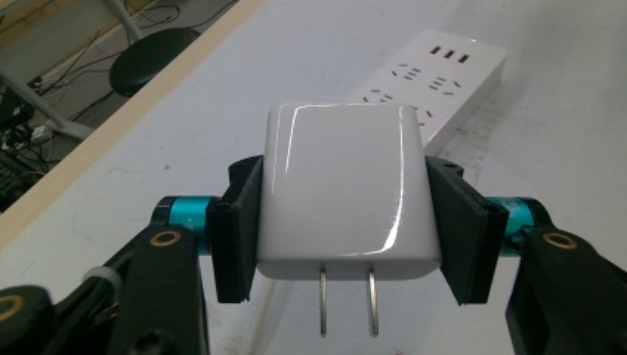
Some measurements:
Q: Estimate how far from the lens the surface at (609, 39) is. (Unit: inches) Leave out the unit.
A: 12.2
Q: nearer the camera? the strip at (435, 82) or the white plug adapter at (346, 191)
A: white plug adapter
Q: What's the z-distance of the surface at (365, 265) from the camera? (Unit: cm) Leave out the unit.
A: 8.8
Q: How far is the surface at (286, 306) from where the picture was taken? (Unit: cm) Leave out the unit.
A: 21.7
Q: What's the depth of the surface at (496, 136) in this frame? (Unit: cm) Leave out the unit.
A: 26.7
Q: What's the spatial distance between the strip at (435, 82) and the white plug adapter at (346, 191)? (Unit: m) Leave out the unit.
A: 0.223
